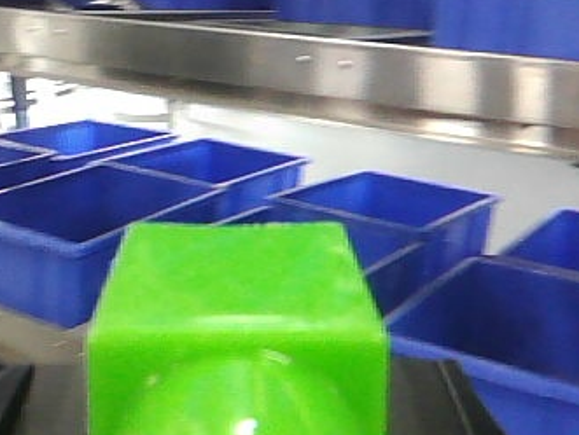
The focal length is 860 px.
less depth (the spot at pixel 322,397 vs the spot at pixel 532,65):
The spot at pixel 322,397.
farthest of the spot at pixel 282,110 and the spot at pixel 529,329:
The spot at pixel 529,329.
farther object (the spot at pixel 125,65 | the spot at pixel 564,70):
The spot at pixel 125,65.
the spot at pixel 392,9 range from camera:
1274 mm.
the spot at pixel 529,329 → the spot at pixel 532,65 length:
489 mm.
Euclidean distance the spot at pixel 125,65 to the spot at pixel 322,397:
1146 mm.
